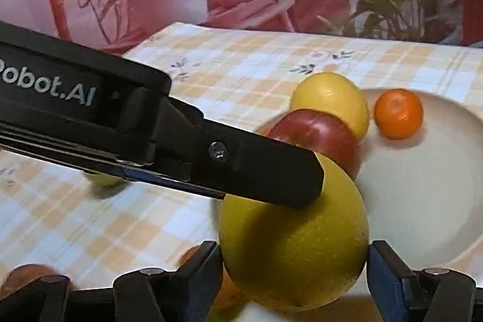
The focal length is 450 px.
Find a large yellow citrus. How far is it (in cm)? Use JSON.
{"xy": [331, 93], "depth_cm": 31.9}
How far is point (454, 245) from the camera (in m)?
0.247
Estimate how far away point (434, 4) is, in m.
0.928
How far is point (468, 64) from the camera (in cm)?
41.8
